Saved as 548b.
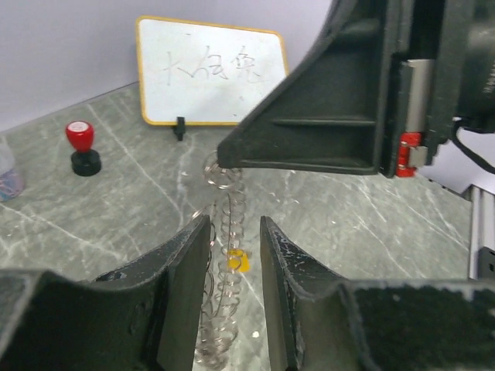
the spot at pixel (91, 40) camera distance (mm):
545
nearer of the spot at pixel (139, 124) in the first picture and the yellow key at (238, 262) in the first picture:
yellow key at (238, 262) in the first picture
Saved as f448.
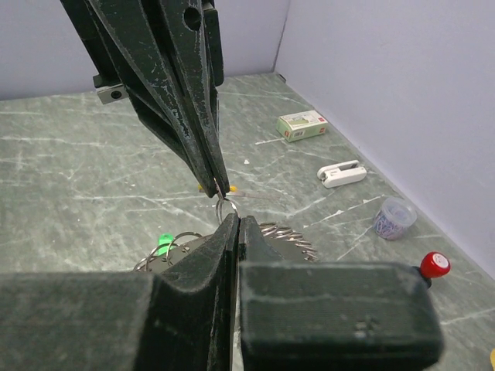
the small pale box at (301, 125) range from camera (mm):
689
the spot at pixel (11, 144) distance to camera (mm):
540
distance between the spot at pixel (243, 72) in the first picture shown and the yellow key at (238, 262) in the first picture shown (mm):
387
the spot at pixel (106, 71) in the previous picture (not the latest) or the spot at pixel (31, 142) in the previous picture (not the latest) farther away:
spot at pixel (106, 71) in the previous picture (not the latest)
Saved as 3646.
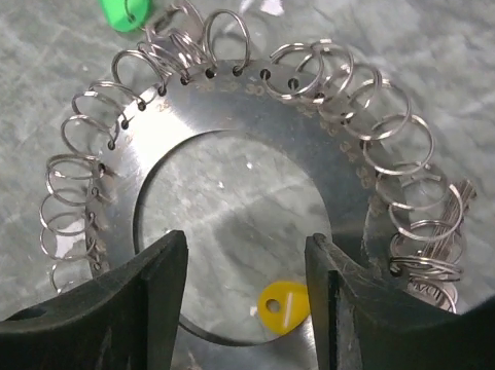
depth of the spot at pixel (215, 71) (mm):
161
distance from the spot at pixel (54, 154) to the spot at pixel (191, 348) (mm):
110
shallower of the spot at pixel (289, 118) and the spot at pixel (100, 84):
spot at pixel (289, 118)
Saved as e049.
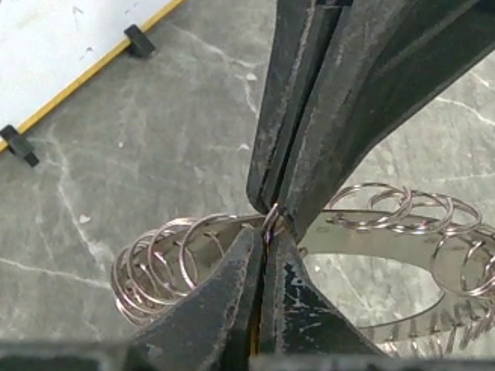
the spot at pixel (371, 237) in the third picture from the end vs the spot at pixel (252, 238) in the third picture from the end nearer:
spot at pixel (252, 238) in the third picture from the end
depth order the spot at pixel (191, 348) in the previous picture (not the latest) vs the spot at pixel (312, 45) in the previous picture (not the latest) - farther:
spot at pixel (191, 348) in the previous picture (not the latest)
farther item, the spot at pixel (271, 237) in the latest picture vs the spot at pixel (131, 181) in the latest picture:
spot at pixel (131, 181) in the latest picture
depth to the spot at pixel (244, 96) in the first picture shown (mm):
593
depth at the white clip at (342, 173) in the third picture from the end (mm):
609
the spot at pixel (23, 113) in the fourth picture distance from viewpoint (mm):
545
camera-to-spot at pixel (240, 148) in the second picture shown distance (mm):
648
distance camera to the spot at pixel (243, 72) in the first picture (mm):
602
